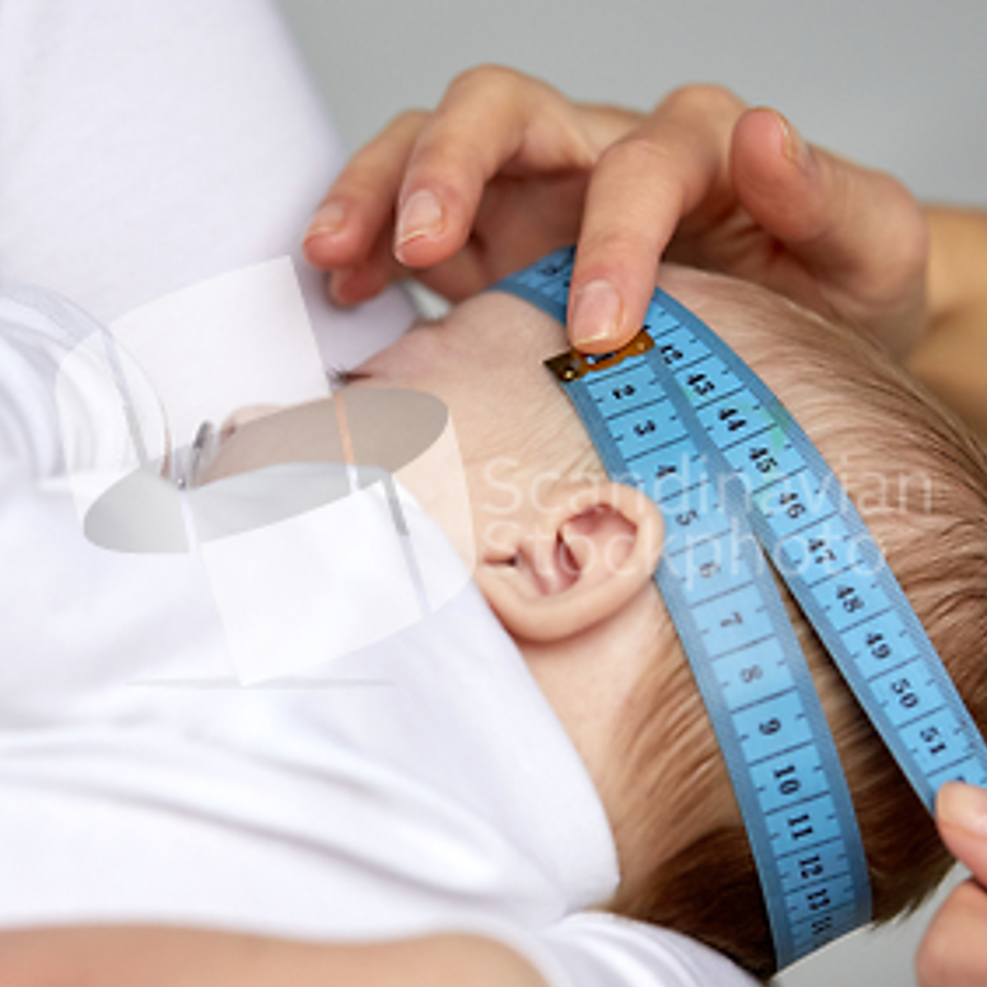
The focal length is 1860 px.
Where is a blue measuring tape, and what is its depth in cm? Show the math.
Location: (743, 614)
Endpoints: (568, 250), (869, 915)
Size in pixels = sqrt((869 - 568)**2 + (915 - 250)**2) = 730 px
Physical size ~ 13.0 cm
Depth = focal length * physical size / size in pixels = 1860 * 13.0 / 730 = 33.1 cm
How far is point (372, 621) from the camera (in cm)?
31.1
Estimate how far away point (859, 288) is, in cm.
43.2
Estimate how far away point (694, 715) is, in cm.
33.0
